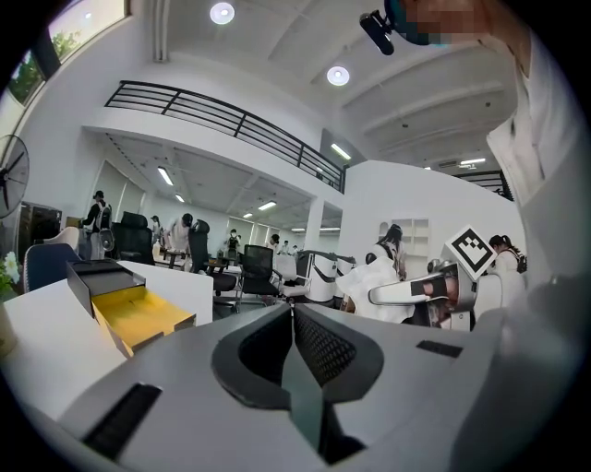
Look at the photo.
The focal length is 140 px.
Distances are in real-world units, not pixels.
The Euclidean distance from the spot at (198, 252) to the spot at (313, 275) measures 175 cm.
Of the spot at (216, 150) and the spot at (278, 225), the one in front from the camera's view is the spot at (216, 150).
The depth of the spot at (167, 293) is 43 cm.
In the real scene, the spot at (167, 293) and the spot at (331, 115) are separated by 536 cm, point to point.
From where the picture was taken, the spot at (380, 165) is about 282 cm away.
